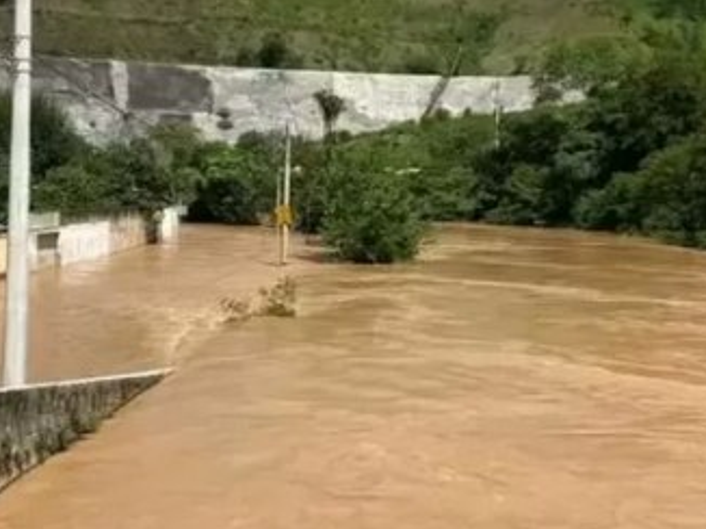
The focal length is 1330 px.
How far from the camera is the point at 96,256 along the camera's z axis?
37.6 metres

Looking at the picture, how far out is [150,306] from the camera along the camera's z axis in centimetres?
2643

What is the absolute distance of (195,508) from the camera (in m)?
11.5

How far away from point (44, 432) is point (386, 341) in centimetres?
995

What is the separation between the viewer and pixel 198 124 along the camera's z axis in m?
72.7

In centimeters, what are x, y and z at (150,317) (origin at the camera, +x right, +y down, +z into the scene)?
(-375, 98, 2466)

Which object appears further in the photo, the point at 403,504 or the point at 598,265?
the point at 598,265

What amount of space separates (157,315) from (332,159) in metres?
28.1

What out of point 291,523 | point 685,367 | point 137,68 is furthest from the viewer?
point 137,68

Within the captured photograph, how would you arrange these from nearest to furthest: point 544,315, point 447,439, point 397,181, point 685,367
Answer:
point 447,439 → point 685,367 → point 544,315 → point 397,181

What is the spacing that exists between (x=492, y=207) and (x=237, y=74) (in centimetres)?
1855

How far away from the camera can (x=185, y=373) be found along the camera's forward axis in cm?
1814

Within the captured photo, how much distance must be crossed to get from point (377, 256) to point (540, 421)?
75.7 feet

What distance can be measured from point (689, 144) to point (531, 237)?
7151 millimetres

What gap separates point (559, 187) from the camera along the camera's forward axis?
195 ft

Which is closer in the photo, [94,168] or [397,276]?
[397,276]

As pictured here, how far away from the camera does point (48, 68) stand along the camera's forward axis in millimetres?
70124

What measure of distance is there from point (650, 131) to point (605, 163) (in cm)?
260

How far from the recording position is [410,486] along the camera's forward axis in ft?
40.4

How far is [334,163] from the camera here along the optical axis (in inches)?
2008

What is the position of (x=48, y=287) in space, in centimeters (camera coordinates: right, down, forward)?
(-664, 50, 2910)

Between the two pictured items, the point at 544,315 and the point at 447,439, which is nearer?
the point at 447,439

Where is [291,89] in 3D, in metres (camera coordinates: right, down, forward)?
(-3.43, -9.70, 74.06)
